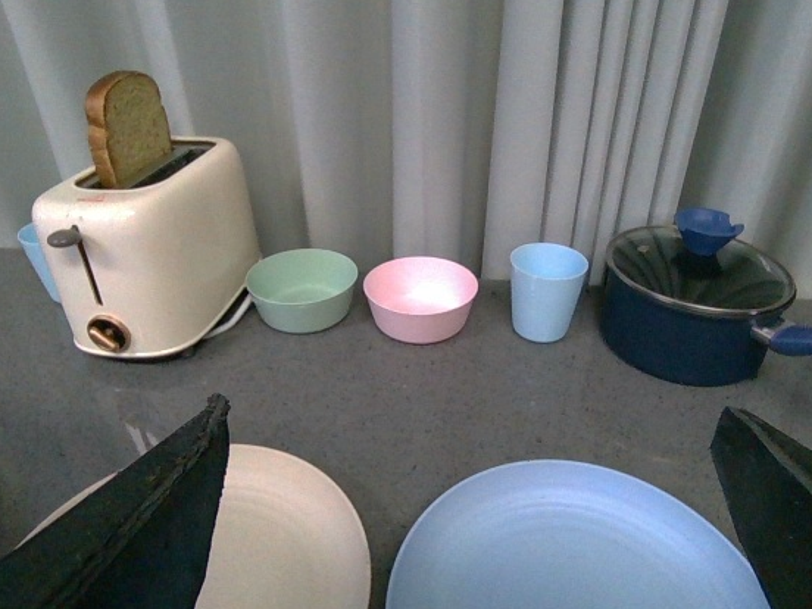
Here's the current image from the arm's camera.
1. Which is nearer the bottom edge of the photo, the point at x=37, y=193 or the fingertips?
the fingertips
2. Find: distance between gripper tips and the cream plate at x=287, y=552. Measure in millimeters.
323
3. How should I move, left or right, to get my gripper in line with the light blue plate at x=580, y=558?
right
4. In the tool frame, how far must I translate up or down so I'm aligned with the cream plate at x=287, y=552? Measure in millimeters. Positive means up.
-262
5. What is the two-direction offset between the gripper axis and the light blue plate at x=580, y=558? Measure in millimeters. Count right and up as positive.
[97, -269]
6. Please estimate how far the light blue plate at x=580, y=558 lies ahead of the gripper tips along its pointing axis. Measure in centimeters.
16.6
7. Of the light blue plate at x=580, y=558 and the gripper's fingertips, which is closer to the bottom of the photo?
the light blue plate at x=580, y=558
